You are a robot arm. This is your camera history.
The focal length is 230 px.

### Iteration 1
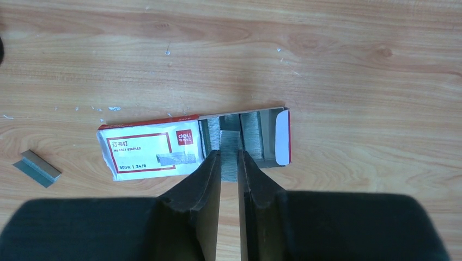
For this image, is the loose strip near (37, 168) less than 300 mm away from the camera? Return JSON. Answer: {"result": true}

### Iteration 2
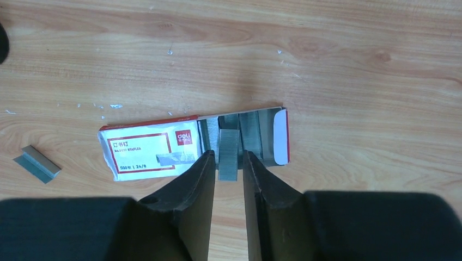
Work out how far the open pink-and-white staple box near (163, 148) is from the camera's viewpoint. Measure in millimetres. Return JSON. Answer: {"result_mm": 157}
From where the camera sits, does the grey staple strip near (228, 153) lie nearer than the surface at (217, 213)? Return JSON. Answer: {"result": true}

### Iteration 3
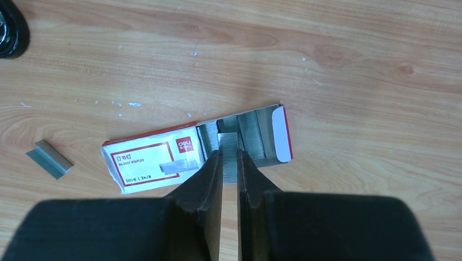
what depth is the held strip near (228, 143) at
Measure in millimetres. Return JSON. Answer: {"result_mm": 150}

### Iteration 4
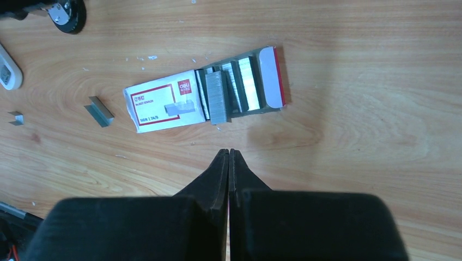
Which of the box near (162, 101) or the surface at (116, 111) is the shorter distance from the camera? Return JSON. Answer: {"result": "box near (162, 101)"}

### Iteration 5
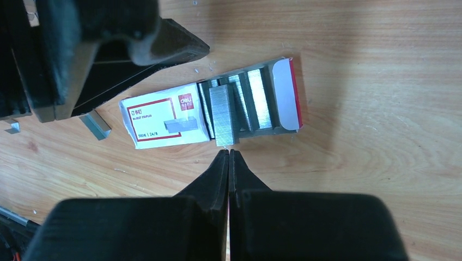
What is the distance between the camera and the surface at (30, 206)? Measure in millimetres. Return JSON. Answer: {"result_mm": 300}
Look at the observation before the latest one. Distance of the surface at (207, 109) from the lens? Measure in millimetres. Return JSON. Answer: {"result_mm": 169}
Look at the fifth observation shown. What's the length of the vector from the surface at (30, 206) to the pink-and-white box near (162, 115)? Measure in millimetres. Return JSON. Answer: {"result_mm": 278}
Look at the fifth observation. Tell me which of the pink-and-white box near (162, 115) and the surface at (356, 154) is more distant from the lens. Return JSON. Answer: {"result": "pink-and-white box near (162, 115)"}
